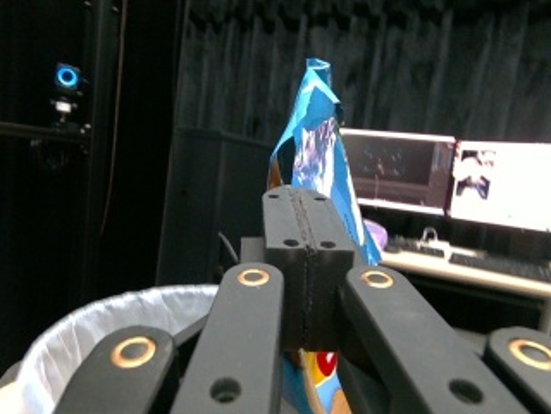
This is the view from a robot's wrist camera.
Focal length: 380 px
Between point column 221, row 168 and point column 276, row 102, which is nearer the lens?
point column 221, row 168
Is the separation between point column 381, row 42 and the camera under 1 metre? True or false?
false
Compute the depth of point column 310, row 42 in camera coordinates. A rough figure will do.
~2.0 metres
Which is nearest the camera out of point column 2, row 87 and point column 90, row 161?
point column 2, row 87
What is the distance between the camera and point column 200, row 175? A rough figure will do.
~1.6 metres
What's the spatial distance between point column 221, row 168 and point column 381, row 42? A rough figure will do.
~1.1 metres
